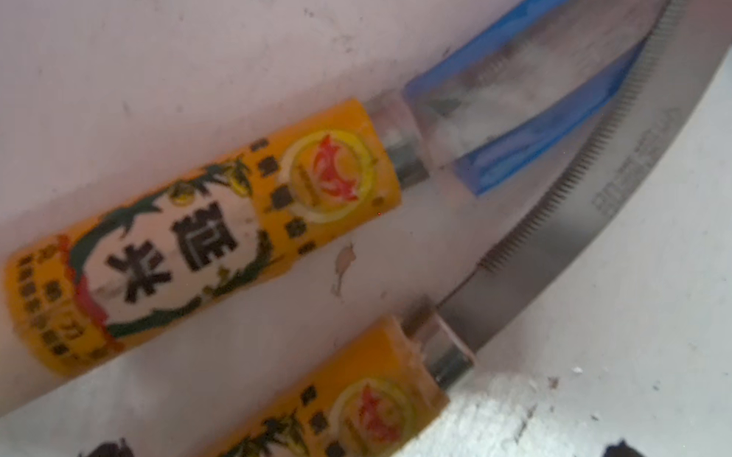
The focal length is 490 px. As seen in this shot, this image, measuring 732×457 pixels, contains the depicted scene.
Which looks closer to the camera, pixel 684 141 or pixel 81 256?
pixel 81 256

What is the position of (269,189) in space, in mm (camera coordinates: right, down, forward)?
(-16, -6, 81)

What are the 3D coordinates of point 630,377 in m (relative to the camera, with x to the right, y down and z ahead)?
(0.063, 0.033, 0.121)

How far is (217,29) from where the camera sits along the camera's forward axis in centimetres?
9.2

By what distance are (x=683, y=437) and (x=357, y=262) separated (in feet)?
0.304

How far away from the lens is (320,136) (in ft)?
0.270

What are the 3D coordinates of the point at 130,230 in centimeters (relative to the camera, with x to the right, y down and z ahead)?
(-3.8, 0.0, 8.0)

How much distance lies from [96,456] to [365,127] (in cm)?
7.3

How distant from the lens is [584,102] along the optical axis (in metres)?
0.095

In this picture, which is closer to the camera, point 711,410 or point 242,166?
point 242,166

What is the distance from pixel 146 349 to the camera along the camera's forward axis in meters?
0.106

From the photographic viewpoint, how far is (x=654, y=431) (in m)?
0.126

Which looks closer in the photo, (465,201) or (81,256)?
(81,256)

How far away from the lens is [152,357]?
106mm

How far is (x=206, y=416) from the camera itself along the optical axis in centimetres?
11.1

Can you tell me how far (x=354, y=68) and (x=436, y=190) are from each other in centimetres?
2.9

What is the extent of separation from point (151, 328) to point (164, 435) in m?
0.038

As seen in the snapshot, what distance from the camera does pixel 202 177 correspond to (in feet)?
0.270

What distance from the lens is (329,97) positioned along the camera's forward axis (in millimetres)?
98

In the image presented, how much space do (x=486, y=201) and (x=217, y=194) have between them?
5.7 cm
